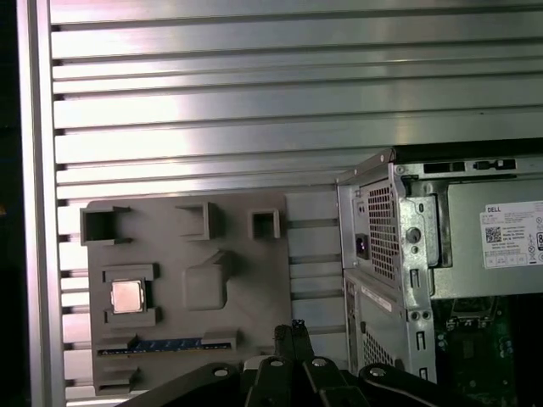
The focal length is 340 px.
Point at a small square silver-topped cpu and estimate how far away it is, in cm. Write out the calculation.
Pixel: (127, 292)
Edge pixels: (111, 296), (143, 296)
Apparent span = 143 - 111 = 32 px
Actual span ≈ 3.4 cm
Depth = focal length · actual span / apparent span = 340 · 3.4 / 32 = 36.1 cm
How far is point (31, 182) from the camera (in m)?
0.372
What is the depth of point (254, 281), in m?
0.369
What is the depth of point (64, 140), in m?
0.376
